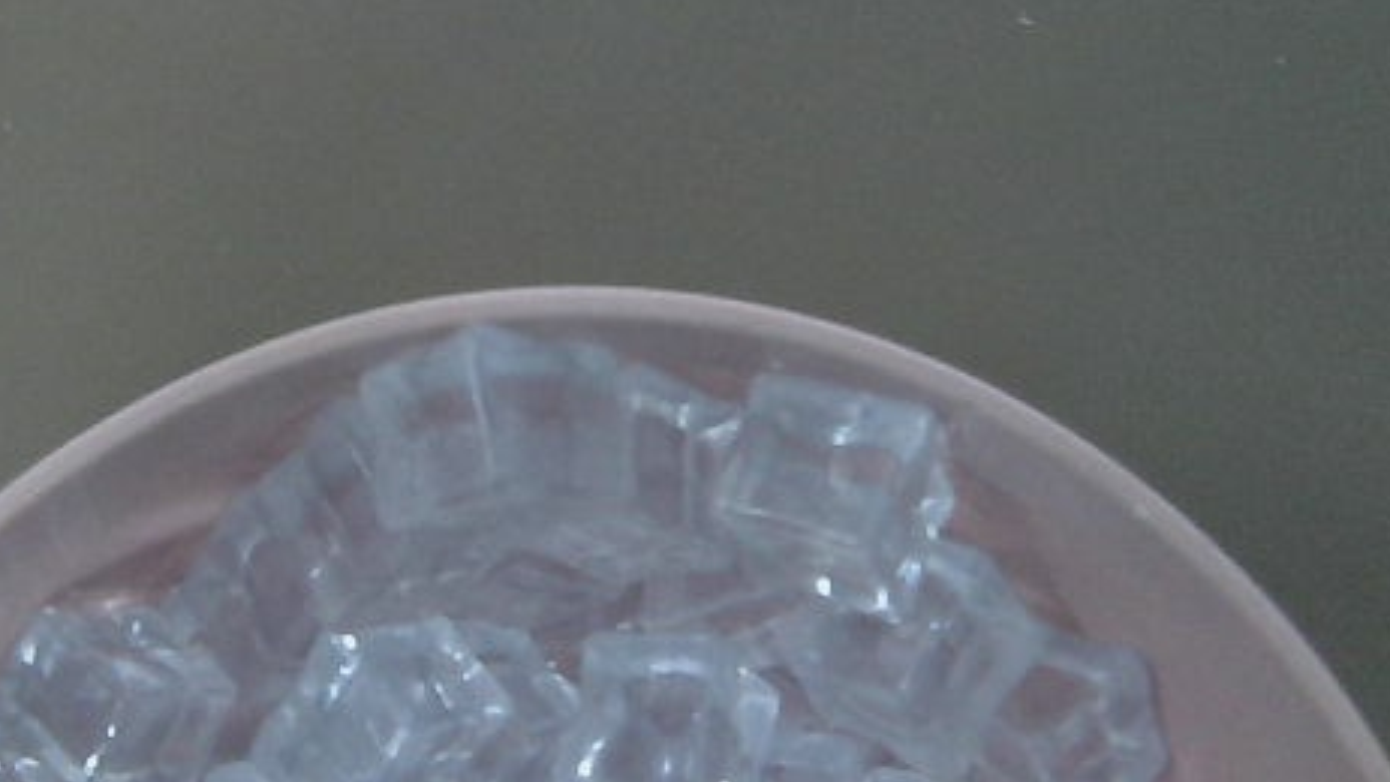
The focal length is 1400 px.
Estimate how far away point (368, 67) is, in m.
0.26
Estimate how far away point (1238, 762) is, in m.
0.17
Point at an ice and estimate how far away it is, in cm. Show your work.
Position in the image: (660, 756)
Endpoints: (570, 725), (763, 759)
Span in the image = √((763 - 570)² + (759 - 725)²) = 196 px
Real span ≈ 2.5 cm
Depth = focal length · real span / span in the image = 1400 · 2.5 / 196 = 17.9 cm
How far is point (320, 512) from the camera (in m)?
0.17
